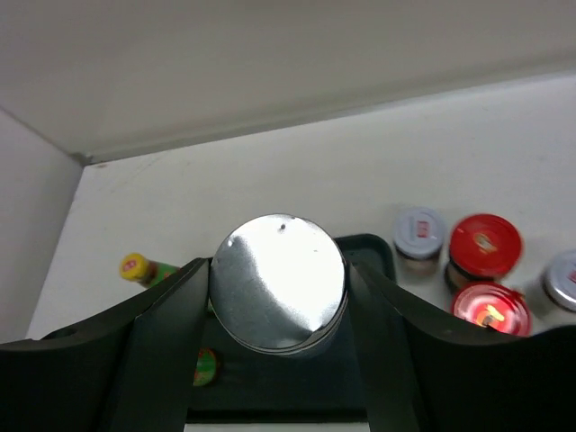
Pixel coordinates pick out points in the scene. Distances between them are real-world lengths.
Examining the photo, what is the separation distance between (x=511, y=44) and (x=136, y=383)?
0.648m

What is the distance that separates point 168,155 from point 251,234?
667 mm

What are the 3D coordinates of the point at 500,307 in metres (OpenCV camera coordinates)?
(0.193, 0.080, 0.320)

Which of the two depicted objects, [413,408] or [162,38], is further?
[162,38]

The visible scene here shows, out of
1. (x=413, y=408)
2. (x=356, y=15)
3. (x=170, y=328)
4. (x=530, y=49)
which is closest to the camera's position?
(x=413, y=408)

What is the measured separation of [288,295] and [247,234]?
0.032 meters

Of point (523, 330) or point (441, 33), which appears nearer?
point (523, 330)

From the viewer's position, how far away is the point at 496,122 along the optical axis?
54.3cm

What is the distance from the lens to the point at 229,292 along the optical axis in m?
0.148

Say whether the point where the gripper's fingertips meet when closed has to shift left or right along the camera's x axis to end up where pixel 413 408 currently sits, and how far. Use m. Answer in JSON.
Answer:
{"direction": "right", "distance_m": 0.030}

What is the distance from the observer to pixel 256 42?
55.0 cm

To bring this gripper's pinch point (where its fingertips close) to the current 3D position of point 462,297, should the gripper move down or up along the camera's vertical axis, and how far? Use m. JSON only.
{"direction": "down", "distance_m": 0.055}

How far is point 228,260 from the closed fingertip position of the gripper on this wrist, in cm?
2.2

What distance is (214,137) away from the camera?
0.735 metres

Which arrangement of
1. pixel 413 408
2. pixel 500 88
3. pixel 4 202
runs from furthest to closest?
pixel 4 202 > pixel 500 88 > pixel 413 408

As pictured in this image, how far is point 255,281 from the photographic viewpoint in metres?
0.148

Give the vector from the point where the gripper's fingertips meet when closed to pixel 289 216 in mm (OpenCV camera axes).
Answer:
(5, -20, 7)

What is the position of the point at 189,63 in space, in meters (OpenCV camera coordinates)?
(-0.170, -0.264, 0.597)

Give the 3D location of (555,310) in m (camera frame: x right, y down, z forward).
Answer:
(0.291, 0.099, 0.382)

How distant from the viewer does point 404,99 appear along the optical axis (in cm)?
62.0

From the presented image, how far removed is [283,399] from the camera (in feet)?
1.568

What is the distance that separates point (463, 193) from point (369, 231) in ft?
0.483

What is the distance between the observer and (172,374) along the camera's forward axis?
0.338 feet

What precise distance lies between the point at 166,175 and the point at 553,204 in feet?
2.195

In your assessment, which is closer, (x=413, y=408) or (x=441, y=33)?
(x=413, y=408)

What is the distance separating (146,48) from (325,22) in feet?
0.958

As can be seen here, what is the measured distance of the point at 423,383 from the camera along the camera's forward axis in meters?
0.065
